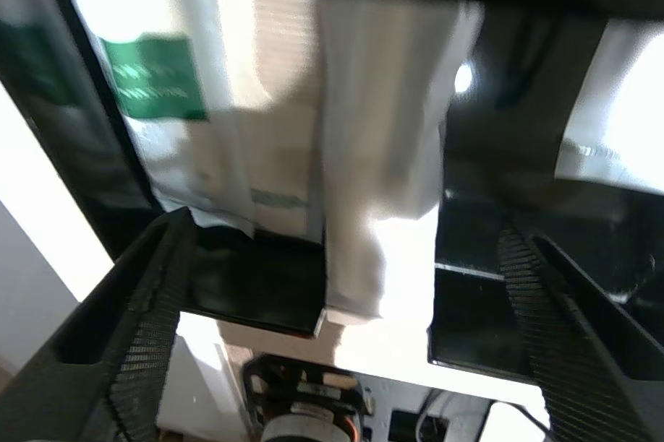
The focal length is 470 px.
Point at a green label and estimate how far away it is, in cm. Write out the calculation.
Pixel: (152, 78)
Edge pixels: (114, 83), (196, 74)
Apparent span = √((196 - 114)² + (83 - 74)²) = 82 px
True span ≈ 2.5 cm
Depth = focal length · true span / apparent span = 470 · 2.5 / 82 = 14.3 cm
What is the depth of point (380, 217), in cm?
14.9
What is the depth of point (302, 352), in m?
0.312
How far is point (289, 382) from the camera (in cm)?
43.8
